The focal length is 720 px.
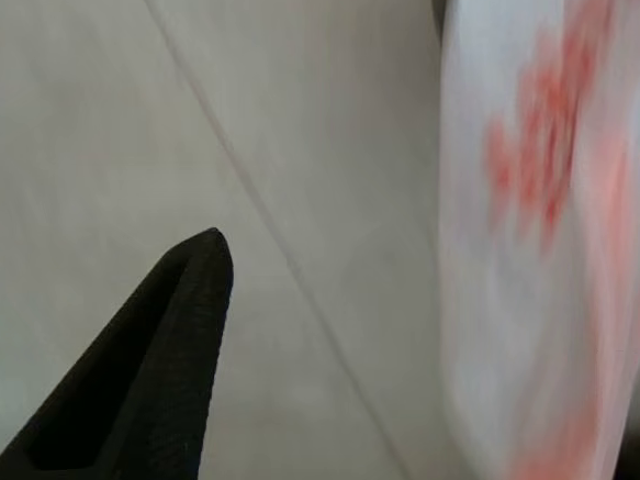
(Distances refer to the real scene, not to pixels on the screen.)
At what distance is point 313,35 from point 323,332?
24.5 centimetres

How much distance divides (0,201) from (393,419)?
365 mm

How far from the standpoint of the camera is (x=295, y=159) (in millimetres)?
602

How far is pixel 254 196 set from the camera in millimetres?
605

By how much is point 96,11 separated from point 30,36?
52 mm

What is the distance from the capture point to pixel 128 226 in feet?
1.995

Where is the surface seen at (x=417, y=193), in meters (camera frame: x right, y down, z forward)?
(0.084, -0.039, 0.605)

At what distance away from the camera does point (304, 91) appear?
59.5 centimetres

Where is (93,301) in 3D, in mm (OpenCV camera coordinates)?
(-181, 51, 616)

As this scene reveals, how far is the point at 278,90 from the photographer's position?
0.594 m

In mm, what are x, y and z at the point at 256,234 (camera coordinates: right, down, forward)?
(-50, -4, 609)

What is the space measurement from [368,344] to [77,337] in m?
0.239

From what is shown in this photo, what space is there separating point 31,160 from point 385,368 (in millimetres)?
330

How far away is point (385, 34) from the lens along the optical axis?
589 millimetres

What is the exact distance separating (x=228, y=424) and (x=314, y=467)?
84 millimetres

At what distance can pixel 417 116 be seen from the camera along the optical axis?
1.959 ft

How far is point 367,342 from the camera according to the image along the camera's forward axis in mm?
621

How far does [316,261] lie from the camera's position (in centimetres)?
61.2
